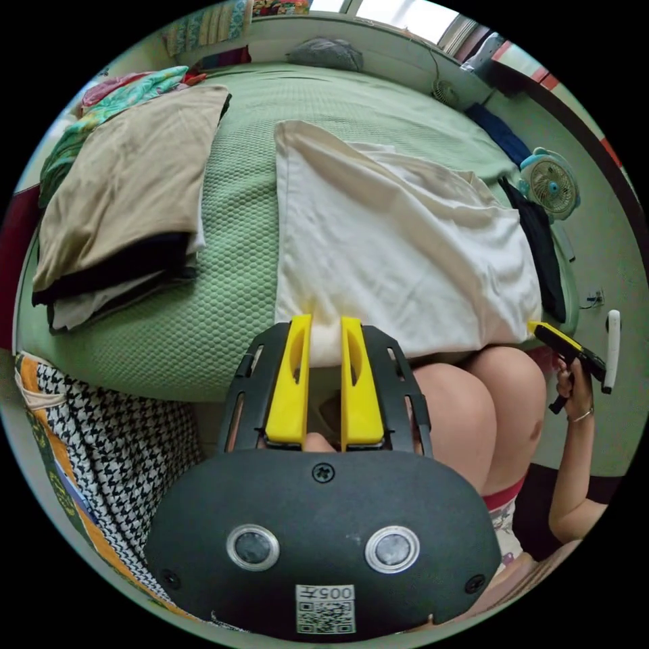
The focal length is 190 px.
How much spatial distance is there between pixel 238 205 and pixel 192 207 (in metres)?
0.06

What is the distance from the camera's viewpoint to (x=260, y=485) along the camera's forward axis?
0.04 metres

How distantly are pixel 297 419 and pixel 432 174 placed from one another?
0.36 m

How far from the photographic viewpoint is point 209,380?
16.9 cm

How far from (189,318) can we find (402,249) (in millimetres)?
245

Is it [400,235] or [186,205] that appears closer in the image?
[186,205]

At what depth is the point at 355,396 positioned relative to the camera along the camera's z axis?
0.08 meters

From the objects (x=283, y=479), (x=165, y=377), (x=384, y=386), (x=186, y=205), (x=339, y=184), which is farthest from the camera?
(x=339, y=184)

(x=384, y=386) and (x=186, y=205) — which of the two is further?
(x=186, y=205)

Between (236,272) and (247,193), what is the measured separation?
0.10 metres

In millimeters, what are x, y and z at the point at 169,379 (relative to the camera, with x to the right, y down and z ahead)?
(-174, 54, 159)

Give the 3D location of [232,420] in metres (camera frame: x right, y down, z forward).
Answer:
(-0.039, 0.037, 0.066)

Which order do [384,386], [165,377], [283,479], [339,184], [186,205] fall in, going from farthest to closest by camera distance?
[339,184], [165,377], [186,205], [384,386], [283,479]

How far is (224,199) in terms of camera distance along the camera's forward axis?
0.16 metres

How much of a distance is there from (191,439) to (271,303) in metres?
0.62

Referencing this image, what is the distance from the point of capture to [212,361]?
0.535 feet

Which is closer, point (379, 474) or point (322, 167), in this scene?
point (379, 474)

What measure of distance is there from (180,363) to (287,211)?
0.19 meters

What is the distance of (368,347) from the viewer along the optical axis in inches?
3.92

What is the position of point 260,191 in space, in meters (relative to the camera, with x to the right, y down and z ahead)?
(-0.076, -0.154, 0.170)

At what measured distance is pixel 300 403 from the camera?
7.3 cm

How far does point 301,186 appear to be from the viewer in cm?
17.8

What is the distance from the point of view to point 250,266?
0.17 m
